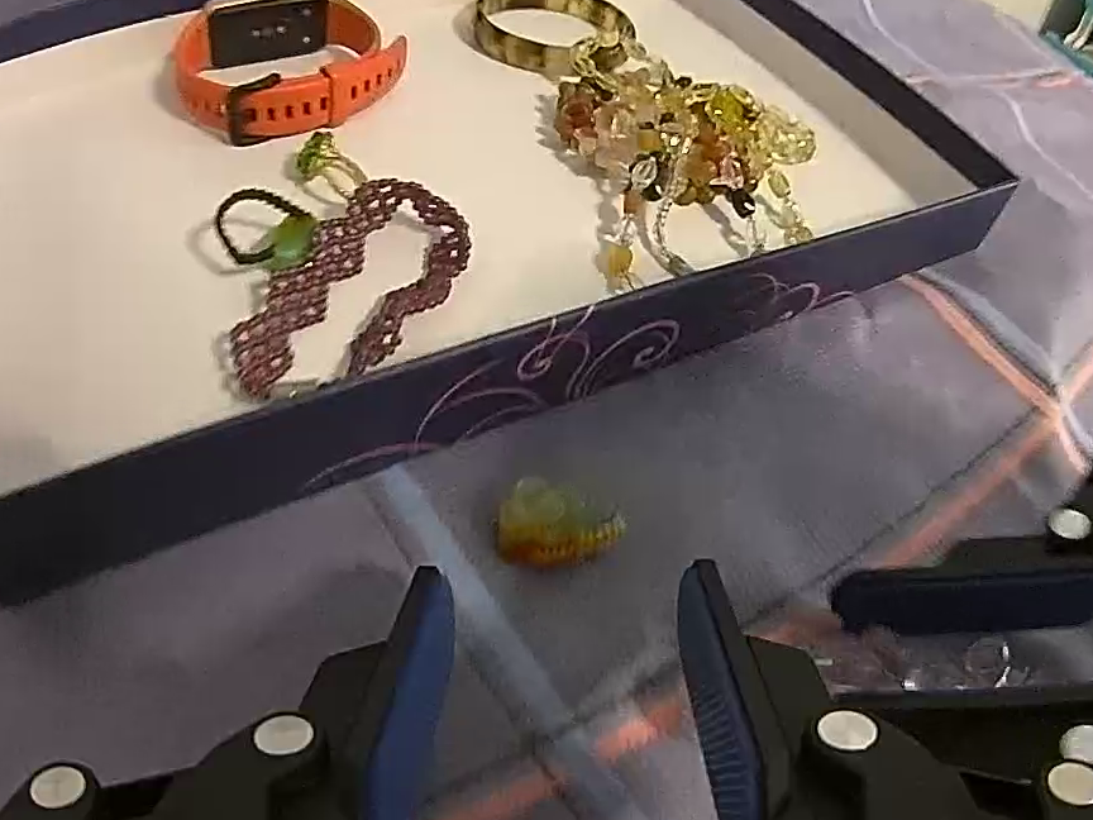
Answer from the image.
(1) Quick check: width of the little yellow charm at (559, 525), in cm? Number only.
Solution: 2.3
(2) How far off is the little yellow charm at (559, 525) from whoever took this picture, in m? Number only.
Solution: 0.143
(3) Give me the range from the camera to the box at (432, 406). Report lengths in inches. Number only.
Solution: 5.6
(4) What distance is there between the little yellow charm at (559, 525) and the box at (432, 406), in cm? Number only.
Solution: 3.2
